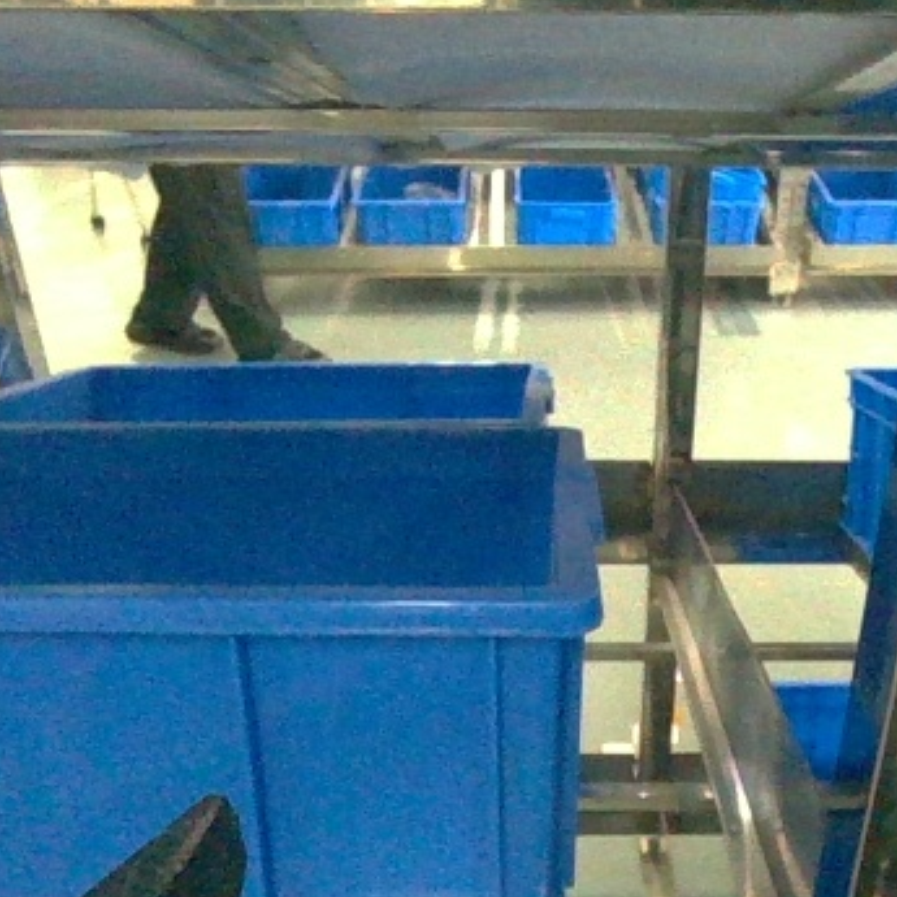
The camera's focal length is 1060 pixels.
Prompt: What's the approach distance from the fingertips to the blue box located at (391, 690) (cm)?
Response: 25.7 centimeters

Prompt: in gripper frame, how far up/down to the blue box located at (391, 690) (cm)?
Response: down by 17.9 centimeters

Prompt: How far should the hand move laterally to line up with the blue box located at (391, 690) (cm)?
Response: left by 8.4 centimeters

